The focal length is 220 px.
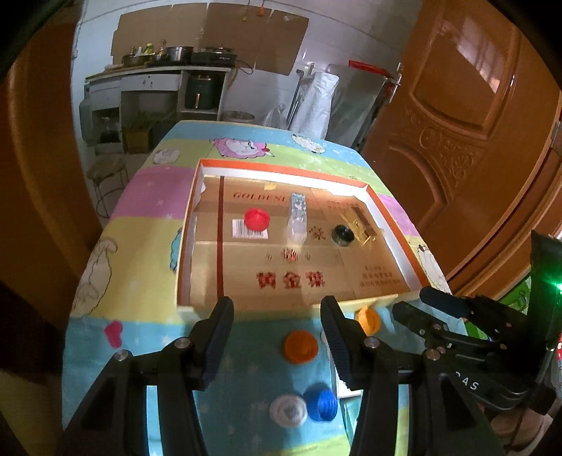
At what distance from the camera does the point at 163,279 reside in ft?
0.615

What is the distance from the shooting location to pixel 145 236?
0.211 metres

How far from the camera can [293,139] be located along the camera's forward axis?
51.1 cm

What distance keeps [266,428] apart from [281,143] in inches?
20.17

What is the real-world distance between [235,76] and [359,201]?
179.2cm

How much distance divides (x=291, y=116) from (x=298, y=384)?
1.875m

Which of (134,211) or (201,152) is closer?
(134,211)

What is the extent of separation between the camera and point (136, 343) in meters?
0.140

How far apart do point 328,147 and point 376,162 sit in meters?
0.533

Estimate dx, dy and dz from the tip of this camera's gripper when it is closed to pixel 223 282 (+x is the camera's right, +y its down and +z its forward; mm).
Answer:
(-53, 2, 73)

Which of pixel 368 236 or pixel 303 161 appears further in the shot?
pixel 303 161

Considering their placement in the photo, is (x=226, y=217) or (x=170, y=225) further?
(x=226, y=217)

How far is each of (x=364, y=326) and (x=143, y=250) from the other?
0.810ft

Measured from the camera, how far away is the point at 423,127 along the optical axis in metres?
0.602

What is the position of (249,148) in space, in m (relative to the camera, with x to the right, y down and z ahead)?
(-0.060, -0.199, 0.411)

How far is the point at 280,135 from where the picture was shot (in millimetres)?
502

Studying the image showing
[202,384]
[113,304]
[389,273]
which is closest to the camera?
[202,384]

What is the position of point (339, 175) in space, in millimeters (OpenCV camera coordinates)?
(130, -150, 434)

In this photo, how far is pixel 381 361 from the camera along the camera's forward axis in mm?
63

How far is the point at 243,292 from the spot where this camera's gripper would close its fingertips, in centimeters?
8.0

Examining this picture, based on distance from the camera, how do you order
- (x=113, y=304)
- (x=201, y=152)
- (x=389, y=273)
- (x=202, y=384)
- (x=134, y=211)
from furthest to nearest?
(x=201, y=152)
(x=389, y=273)
(x=134, y=211)
(x=113, y=304)
(x=202, y=384)

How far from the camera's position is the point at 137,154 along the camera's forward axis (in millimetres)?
1381

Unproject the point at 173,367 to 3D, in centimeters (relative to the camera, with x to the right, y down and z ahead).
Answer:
(-3.7, 4.3, 6.0)

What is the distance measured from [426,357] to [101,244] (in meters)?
0.288

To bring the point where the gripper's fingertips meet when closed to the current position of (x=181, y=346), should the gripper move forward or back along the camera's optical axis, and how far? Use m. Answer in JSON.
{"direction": "back", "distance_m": 0.059}

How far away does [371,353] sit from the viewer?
0.070 meters

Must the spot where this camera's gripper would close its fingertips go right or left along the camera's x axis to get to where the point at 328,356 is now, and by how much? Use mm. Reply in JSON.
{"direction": "right", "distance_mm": 47}
